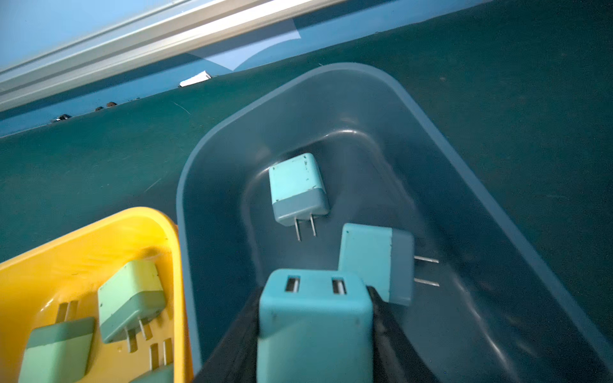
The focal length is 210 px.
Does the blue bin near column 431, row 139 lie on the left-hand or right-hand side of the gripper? right
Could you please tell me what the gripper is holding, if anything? The gripper is holding a pale blue-green plug adapter.
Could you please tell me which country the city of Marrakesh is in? Marrakesh is in Morocco.
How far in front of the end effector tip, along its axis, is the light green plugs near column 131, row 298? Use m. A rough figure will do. 0.05m
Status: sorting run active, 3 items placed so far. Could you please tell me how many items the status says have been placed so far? 3 items
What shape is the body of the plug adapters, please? Boxy with rounded edges
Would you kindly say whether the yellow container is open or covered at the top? The yellow container is open at the top.
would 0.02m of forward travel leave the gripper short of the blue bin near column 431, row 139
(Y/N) Y
